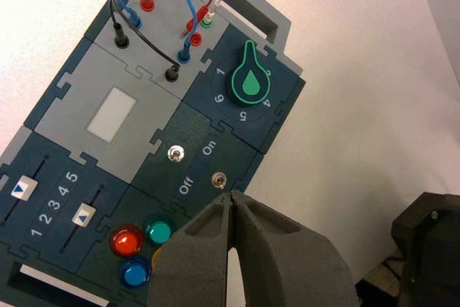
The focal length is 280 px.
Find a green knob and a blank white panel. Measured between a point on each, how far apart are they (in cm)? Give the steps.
Green knob: pixel (250, 82), depth ≈ 27.7 cm
Blank white panel: pixel (111, 114), depth ≈ 26.5 cm
Difference in the image plane ≈ 13.9 cm
Depth difference = 27.7 - 26.5 = 1.2 cm
Distance = sqrt(difference in the image plane^2 + depth difference^2) = sqrt(13.9^2 + 1.2^2) = 14.0 cm
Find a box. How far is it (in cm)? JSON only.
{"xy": [135, 83], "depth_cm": 27.0}
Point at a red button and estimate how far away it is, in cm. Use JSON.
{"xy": [127, 242], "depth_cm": 26.2}
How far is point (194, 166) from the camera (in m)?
0.287
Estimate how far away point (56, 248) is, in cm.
25.6
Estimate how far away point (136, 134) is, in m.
0.272
